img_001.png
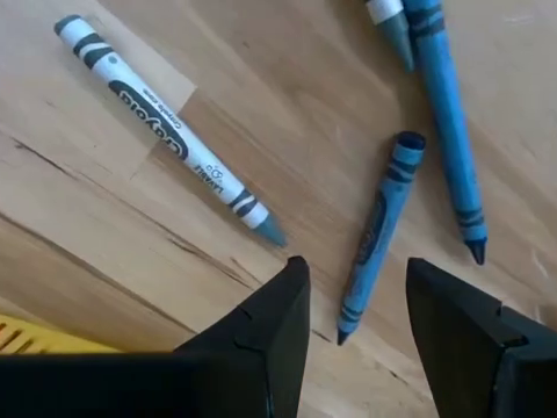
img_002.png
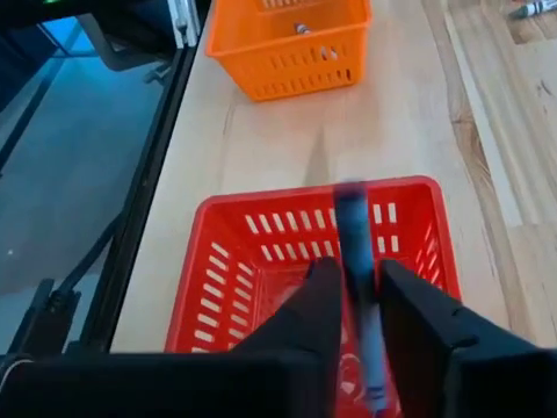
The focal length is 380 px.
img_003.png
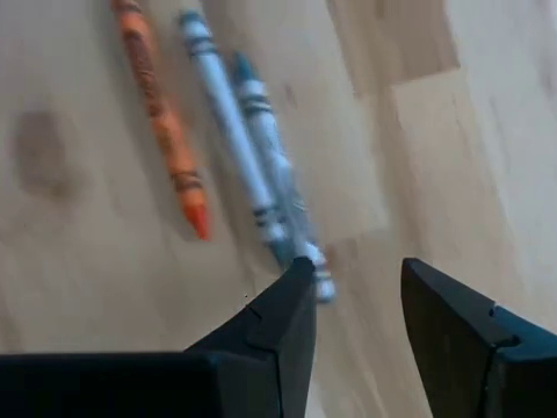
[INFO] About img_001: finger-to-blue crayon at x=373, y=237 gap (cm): 2.3
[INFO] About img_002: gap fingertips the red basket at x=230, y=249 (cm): 10.5
